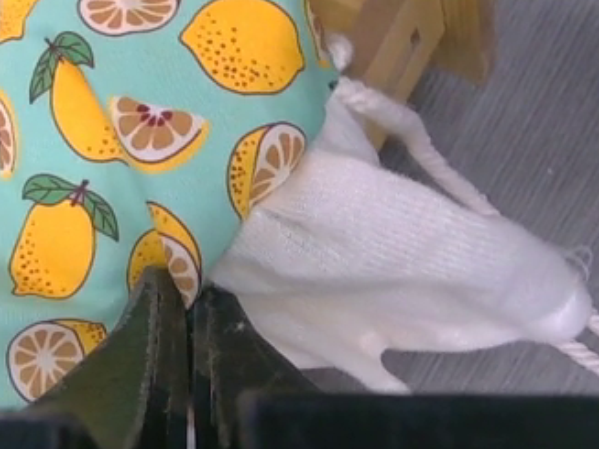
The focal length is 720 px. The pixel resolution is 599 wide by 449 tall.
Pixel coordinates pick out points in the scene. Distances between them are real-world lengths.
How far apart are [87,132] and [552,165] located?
6.84 inches

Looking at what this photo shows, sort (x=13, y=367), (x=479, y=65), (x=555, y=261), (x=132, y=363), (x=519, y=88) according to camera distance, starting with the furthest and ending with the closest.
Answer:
(x=519, y=88), (x=479, y=65), (x=555, y=261), (x=13, y=367), (x=132, y=363)

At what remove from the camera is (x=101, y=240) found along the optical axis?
0.130m

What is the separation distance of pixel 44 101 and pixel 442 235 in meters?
0.079

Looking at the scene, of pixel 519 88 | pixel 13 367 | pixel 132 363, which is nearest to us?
pixel 132 363

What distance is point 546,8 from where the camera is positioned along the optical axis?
257mm

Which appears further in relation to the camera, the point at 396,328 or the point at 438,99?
the point at 438,99

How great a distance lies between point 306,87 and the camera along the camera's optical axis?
0.438ft

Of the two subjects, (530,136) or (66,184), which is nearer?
(66,184)

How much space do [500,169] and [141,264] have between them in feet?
0.529

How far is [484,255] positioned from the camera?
0.465 feet

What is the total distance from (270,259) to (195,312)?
0.093 ft

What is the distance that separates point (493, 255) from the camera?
14.2cm

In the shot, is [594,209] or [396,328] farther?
[594,209]

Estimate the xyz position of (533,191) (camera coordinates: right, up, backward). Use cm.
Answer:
(7.8, 1.1, -25.3)

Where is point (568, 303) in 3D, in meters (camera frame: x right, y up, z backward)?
(0.055, -0.016, -0.158)

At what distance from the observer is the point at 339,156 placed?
5.44 inches

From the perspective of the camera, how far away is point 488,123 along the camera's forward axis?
0.849 ft

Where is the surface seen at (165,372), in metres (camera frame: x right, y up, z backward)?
(-0.017, -0.018, -0.089)

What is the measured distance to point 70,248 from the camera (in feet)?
0.429

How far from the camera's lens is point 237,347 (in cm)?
9.8

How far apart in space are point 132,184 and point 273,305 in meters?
0.043
